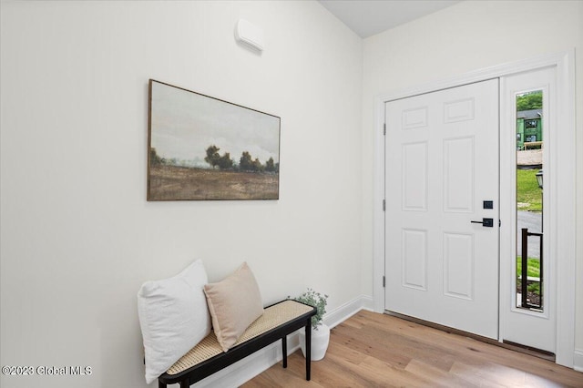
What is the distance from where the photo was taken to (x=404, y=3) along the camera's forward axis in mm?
2664

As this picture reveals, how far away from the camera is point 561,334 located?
217cm

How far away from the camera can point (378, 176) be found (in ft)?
10.3

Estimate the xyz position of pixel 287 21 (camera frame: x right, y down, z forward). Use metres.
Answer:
(-0.03, -1.35, 2.34)

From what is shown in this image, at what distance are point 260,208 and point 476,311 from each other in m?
2.08

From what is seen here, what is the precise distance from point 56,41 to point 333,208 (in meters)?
2.25

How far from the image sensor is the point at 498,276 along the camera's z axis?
8.12ft

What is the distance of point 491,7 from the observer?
2496mm

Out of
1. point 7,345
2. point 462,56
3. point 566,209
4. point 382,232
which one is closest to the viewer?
point 7,345

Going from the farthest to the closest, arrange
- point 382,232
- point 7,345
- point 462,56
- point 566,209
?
point 382,232
point 462,56
point 566,209
point 7,345

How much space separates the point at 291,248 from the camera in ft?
7.77

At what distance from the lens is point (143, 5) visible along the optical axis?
1.50m

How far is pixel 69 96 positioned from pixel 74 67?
0.13 m

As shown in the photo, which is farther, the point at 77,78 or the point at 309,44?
the point at 309,44

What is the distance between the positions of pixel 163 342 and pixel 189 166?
879mm

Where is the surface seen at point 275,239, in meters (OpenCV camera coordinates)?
(-0.12, 0.34, 2.24)

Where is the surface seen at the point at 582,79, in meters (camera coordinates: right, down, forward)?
(2.06, -0.81, 2.12)

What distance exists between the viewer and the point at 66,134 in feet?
4.16

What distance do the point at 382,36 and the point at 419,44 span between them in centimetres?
43

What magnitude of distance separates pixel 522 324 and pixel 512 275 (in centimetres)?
38

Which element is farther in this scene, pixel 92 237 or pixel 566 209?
pixel 566 209

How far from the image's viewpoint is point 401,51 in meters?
3.00
